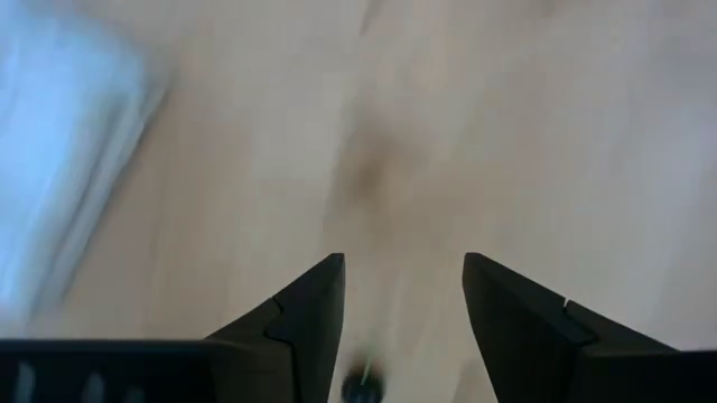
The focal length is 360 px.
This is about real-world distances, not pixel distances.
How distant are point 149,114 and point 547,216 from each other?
0.813 ft

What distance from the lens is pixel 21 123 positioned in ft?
0.660

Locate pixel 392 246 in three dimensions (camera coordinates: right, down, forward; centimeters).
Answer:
(1.9, 2.6, 22.9)

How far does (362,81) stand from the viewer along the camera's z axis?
222mm

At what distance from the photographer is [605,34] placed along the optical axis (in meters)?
0.223

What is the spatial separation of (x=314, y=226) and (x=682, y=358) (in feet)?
0.654

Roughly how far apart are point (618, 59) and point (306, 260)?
232 mm

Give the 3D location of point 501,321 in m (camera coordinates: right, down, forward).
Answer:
(0.031, 0.026, 0.079)

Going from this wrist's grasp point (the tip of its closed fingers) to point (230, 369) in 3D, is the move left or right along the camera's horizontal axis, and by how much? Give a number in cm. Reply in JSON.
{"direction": "left", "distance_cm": 2.6}

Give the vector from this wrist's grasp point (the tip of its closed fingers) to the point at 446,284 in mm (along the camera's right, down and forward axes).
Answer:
(44, 32, 122)

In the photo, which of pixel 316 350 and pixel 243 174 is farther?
pixel 243 174

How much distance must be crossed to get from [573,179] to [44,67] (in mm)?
319

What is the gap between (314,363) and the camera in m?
0.081

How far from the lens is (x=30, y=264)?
7.84 inches

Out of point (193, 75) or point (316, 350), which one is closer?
point (316, 350)

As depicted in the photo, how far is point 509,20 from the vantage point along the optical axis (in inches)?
8.71

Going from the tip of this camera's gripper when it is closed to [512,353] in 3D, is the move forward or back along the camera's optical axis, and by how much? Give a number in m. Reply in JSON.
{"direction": "back", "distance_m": 0.035}

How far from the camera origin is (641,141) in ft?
0.748

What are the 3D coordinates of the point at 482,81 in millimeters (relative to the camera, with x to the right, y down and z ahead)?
(75, -77, 224)

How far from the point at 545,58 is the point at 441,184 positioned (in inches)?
3.96

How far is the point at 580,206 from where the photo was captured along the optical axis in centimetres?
23.0

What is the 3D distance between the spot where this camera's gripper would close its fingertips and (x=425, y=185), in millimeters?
125

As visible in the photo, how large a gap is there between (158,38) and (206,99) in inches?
1.83

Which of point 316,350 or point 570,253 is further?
point 570,253

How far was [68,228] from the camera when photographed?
0.199 m
